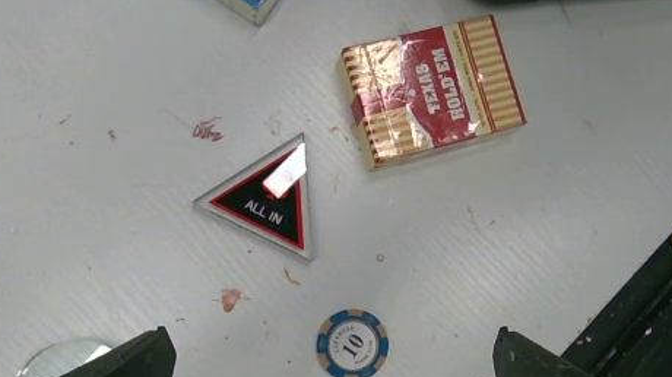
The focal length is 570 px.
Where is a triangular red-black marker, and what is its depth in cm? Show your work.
Location: (266, 197)
Opposite edges: (194, 203), (307, 196)
Size in pixels = √((307 - 194)² + (203 - 196)²) = 113 px
Actual size ≈ 5.9 cm
Distance = focal length · actual size / size in pixels = 570 · 5.9 / 113 = 29.8 cm
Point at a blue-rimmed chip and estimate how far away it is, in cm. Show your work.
Location: (354, 336)
Opposite edges: (317, 345), (387, 345)
Size in pixels = 387 - 317 = 70 px
Actual size ≈ 3.9 cm
Distance = focal length · actual size / size in pixels = 570 · 3.9 / 70 = 31.8 cm
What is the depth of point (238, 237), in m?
0.310
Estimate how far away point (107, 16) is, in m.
0.303
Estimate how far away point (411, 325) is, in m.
0.324
